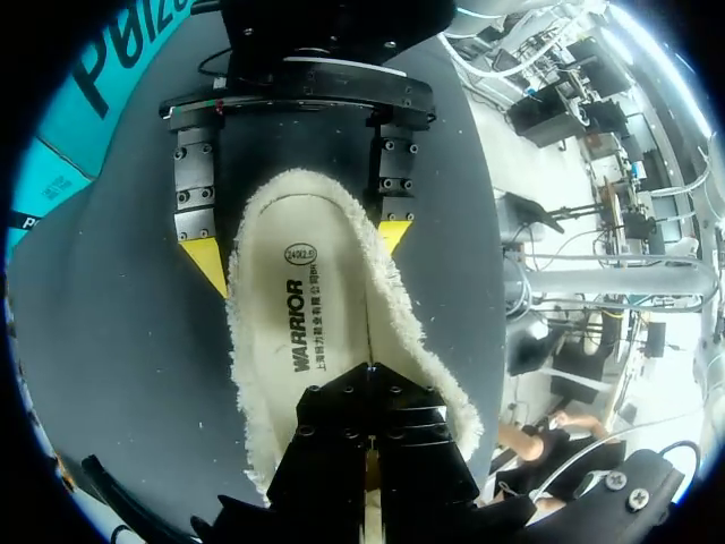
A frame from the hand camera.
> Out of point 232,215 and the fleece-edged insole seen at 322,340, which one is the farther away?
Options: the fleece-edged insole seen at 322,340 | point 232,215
point 232,215
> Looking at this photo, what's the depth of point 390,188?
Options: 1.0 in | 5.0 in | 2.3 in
5.0 in
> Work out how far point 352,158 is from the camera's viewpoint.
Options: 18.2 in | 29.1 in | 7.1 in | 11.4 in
7.1 in
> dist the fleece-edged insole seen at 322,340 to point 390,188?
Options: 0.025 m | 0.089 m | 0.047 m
0.089 m
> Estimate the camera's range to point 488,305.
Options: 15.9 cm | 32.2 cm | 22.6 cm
22.6 cm
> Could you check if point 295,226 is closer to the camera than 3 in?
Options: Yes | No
No
